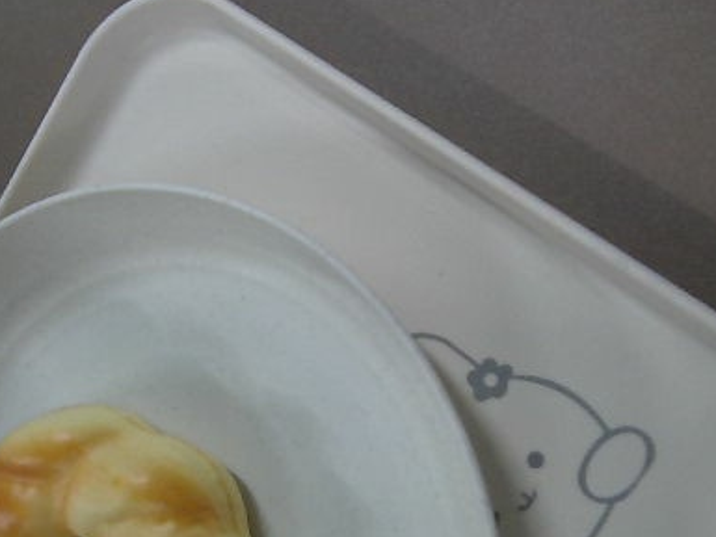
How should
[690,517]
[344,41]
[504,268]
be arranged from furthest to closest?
[344,41]
[504,268]
[690,517]

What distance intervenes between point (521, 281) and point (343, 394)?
4.9 cm

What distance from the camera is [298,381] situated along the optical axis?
20.8 cm

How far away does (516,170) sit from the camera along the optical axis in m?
0.202

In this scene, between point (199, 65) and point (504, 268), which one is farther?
point (199, 65)

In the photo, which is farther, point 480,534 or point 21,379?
point 21,379

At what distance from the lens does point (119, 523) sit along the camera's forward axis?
195 millimetres

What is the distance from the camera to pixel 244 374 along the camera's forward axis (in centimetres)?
21.5

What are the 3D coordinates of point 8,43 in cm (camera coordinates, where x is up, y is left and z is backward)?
(7.1, 11.0, -27.4)

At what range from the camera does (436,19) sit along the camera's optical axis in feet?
0.702

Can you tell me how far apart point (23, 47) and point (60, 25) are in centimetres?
1.6

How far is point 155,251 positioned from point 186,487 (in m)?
0.062

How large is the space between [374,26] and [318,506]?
0.120m

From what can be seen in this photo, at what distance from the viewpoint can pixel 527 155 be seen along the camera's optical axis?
0.202m

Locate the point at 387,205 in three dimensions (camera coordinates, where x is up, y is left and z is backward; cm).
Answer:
(1.6, -0.7, -21.4)

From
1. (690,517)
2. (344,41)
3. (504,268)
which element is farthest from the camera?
(344,41)

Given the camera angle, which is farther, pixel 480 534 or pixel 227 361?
pixel 227 361

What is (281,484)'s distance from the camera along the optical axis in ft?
0.691

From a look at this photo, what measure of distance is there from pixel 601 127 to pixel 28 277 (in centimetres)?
15.2

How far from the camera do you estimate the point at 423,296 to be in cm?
20.7

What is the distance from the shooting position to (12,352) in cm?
24.1

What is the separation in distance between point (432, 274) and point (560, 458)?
0.171 ft

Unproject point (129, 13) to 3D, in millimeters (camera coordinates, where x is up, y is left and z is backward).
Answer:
(71, 64, -245)
